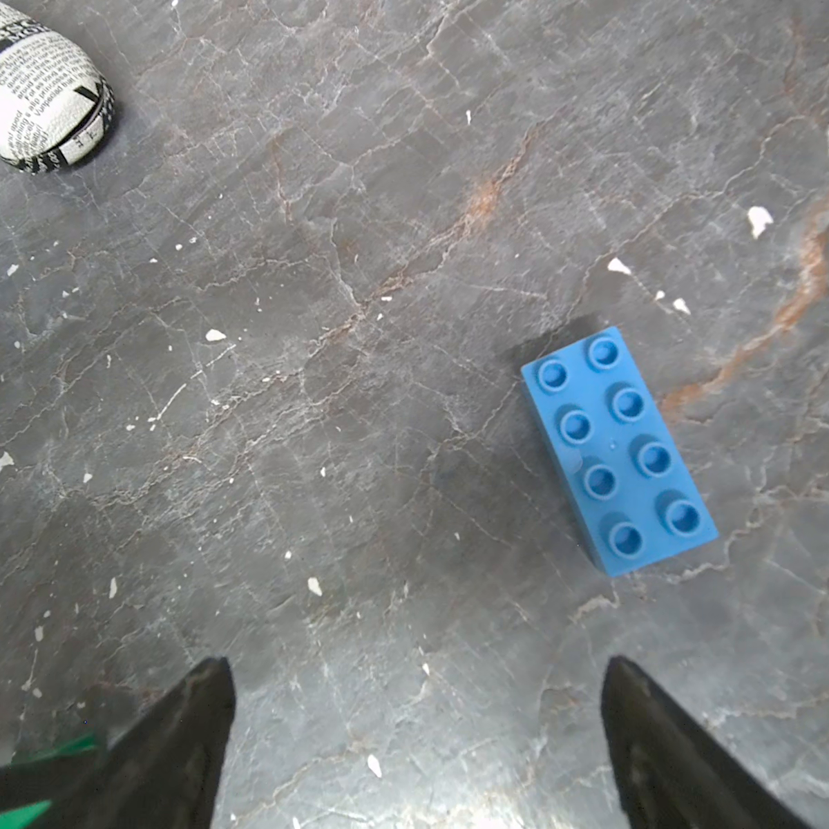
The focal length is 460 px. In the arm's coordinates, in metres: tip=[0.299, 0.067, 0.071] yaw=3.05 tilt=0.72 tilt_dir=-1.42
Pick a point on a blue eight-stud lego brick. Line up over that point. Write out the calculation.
Blue eight-stud lego brick: pixel (621, 453)
Spot straight below the gripper: (464, 624)
Error right in the picture ~ 0.050 m
Error up in the picture ~ 0.050 m
Picture right, in the arm's axes = (cos(yaw), sin(yaw)) = (cos(3.05), sin(3.05)) = (-0.996, 0.091)
Picture up, in the arm's axes = (-sin(yaw), cos(yaw)) = (-0.091, -0.996)
Move = error right * picture right + error up * picture up = 0.050 * (-0.996, 0.091) + 0.050 * (-0.091, -0.996) = (-0.054, -0.045) m
Target = tip + move = (0.299, 0.067) + (-0.054, -0.045) = (0.245, 0.022) m
Distance to move = sqrt((-0.054)**2 + (-0.045)**2) = 0.070 m
Lined up to begin with (within 0.02 m)? 0.070 >= 0.02, so no
